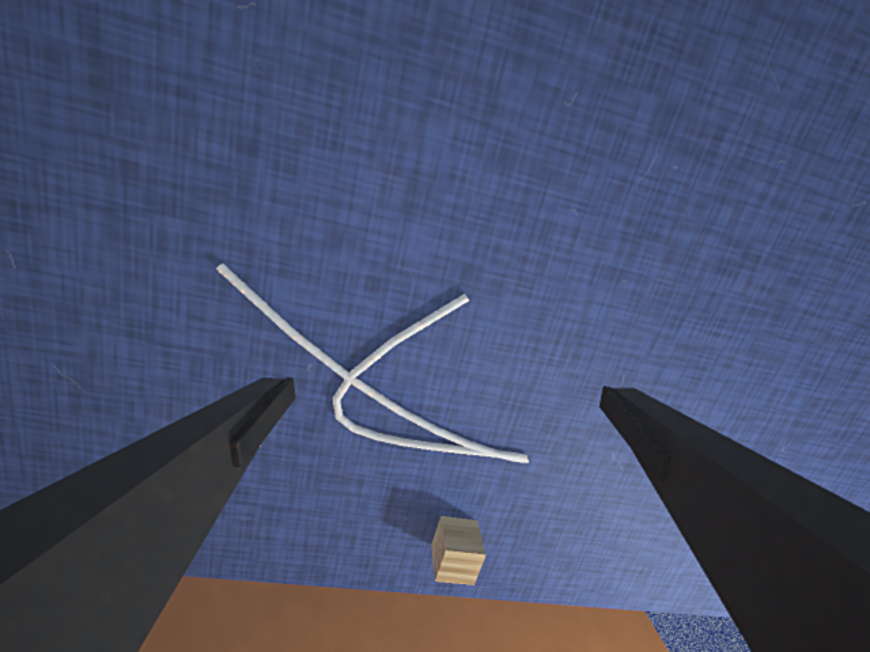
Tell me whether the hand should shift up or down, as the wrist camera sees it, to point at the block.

Down.

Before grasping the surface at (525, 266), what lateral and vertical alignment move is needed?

Right 5 cm and up 2 cm.

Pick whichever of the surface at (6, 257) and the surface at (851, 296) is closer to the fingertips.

The surface at (6, 257).

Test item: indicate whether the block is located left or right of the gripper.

Right.

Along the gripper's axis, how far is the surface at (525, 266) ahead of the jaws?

14 cm.

